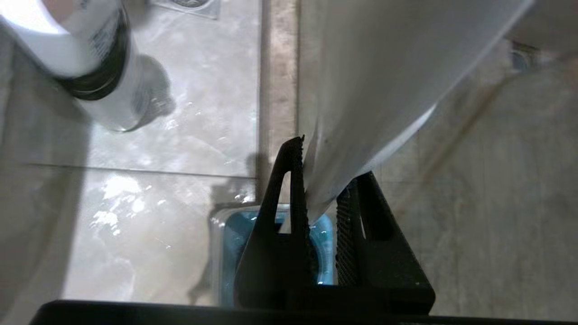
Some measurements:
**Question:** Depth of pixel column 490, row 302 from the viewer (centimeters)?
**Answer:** Estimated at 51.6 cm.

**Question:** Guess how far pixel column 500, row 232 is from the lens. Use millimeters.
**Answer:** It's about 552 mm away.

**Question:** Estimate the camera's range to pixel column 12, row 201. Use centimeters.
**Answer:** Approximately 32.1 cm.

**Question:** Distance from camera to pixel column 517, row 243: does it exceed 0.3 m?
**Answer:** Yes.

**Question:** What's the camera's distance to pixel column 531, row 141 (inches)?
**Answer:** Somewhere near 24.6 in.

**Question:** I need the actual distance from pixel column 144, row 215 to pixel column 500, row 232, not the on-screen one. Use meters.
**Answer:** My estimate is 0.623 m.

